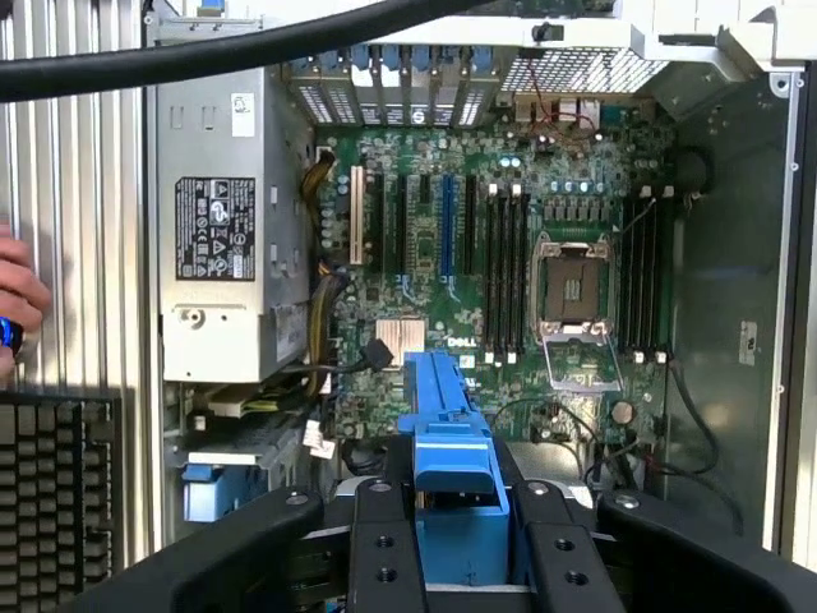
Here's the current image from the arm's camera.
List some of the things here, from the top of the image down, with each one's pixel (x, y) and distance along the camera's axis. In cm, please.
- silver power supply: [231, 150]; 30.9 cm
- green motherboard: [520, 253]; 45.8 cm

